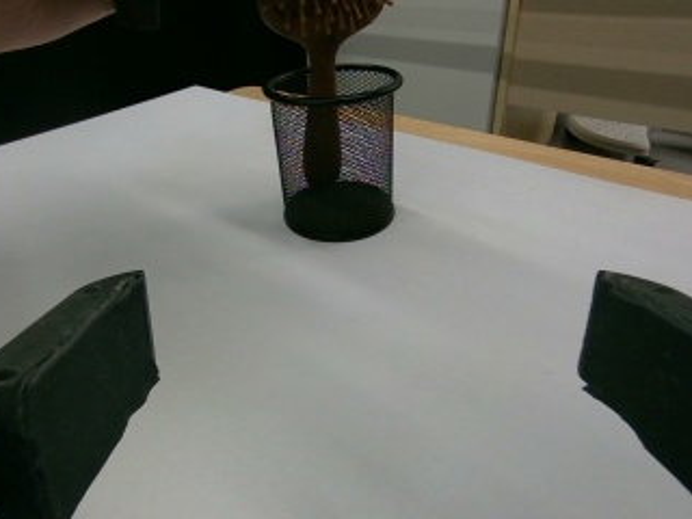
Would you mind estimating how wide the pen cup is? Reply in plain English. The real width of the pen cup is roughly 7.5 cm.
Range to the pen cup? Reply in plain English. The camera is separated from the pen cup by 28.4 cm.
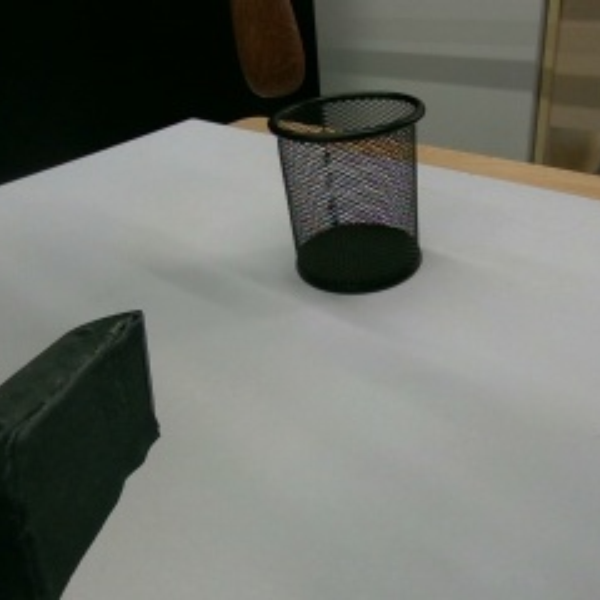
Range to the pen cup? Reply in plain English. The camera is separated from the pen cup by 30.5 cm.
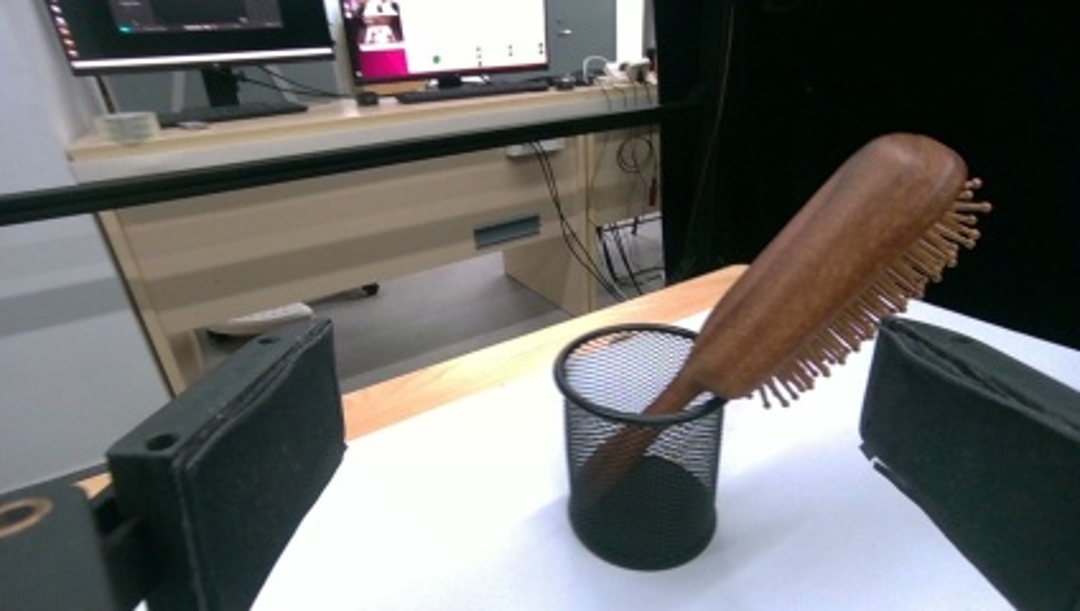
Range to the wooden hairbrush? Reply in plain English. The camera is separated from the wooden hairbrush by 20.0 cm.
